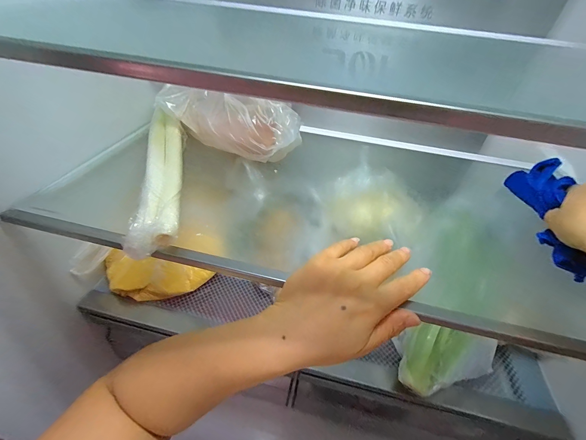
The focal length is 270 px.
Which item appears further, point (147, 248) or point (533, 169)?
point (533, 169)

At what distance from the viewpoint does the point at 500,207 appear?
0.394m

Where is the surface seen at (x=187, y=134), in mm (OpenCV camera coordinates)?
(-167, -136, 427)

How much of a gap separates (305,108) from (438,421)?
24.63 inches

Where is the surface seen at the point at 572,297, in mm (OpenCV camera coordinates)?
(323, 89, 311)

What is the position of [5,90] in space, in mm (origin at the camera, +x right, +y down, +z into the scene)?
(-254, -114, 238)

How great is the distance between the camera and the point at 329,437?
0.531 m

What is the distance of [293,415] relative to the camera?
1.825ft

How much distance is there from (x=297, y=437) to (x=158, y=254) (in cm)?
51.3

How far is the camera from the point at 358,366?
0.372m

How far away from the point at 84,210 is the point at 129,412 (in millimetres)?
294

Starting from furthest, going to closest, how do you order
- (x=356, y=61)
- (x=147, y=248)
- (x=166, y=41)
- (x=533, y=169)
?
(x=166, y=41)
(x=356, y=61)
(x=533, y=169)
(x=147, y=248)

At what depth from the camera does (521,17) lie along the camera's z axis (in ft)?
2.027

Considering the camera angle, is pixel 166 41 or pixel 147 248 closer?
pixel 147 248

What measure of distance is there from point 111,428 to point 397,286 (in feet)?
0.907

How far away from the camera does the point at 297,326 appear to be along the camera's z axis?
211mm

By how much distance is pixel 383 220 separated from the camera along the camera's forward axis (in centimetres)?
42.4

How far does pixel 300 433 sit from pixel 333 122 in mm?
646

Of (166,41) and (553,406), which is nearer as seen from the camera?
(553,406)

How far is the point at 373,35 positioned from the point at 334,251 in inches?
13.10

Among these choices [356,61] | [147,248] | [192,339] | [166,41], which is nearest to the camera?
[147,248]

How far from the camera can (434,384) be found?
1.064ft

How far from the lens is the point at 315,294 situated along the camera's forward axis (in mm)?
218
